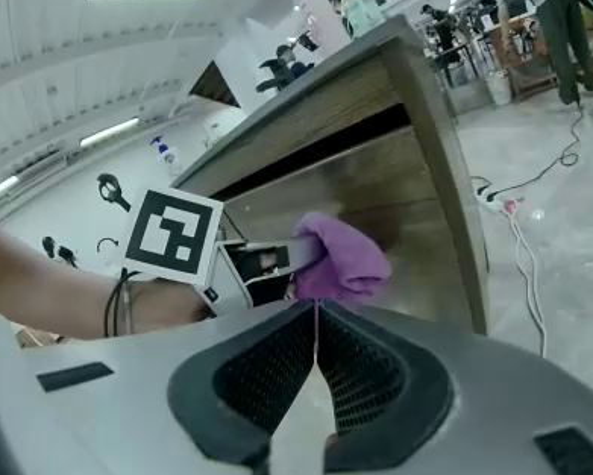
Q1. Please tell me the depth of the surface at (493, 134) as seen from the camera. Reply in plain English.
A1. I'd say 1233 millimeters.

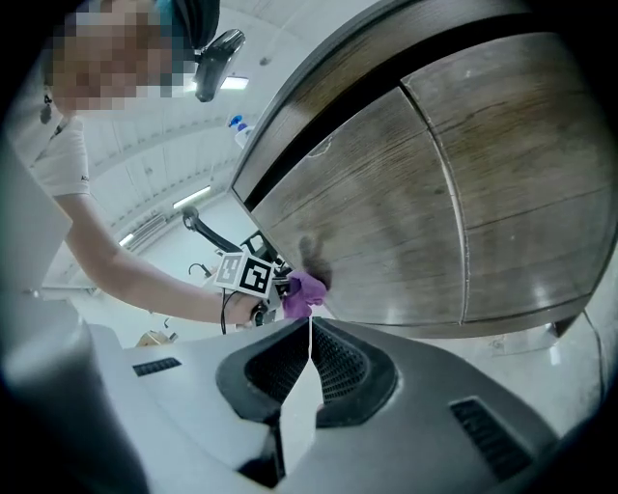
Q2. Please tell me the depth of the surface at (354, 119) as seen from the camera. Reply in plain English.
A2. I'd say 137 millimeters.

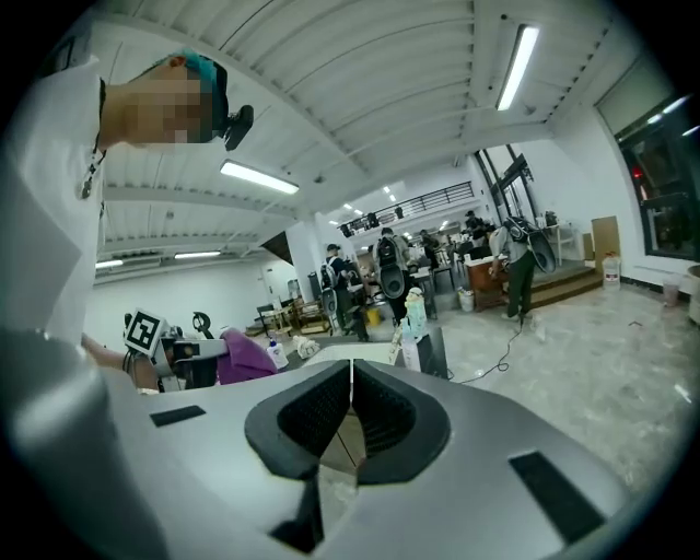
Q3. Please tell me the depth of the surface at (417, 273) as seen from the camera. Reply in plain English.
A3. I'd say 2630 millimeters.

